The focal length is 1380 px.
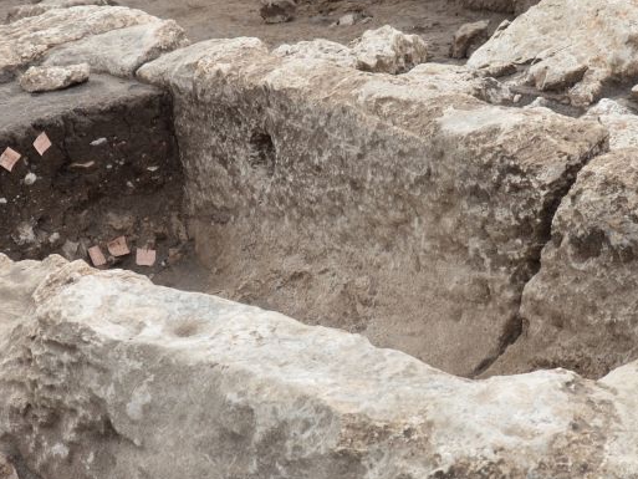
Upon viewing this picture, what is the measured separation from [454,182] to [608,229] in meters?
0.48

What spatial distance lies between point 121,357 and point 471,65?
86.0 inches

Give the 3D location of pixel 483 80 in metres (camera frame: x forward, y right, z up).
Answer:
(4.29, 0.51, 0.49)

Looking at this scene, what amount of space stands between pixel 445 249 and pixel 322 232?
528 mm

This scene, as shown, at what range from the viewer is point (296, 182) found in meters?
3.93

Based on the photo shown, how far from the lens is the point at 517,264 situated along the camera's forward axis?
3325 mm

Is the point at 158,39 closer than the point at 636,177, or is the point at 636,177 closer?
the point at 636,177

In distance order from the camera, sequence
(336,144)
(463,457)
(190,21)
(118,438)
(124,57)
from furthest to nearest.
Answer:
1. (190,21)
2. (124,57)
3. (336,144)
4. (118,438)
5. (463,457)

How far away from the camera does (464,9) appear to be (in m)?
6.79

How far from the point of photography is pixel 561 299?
3.19 m

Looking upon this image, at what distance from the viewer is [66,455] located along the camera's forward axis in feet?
9.22

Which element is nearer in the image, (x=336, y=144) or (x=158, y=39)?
(x=336, y=144)

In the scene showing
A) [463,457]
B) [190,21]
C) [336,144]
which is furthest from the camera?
[190,21]

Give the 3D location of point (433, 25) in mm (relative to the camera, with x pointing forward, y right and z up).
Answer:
(6800, 563, 1049)

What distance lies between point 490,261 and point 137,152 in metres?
1.41

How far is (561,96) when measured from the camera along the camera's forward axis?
4258 mm

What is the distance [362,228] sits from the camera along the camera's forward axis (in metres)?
3.75

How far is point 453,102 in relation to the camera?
11.6 feet

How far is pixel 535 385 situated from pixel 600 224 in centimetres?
87

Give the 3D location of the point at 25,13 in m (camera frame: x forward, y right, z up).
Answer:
(6.99, -1.43, 1.11)

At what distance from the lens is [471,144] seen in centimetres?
334

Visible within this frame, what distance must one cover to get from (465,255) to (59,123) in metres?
1.43

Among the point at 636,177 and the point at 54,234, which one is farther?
the point at 54,234
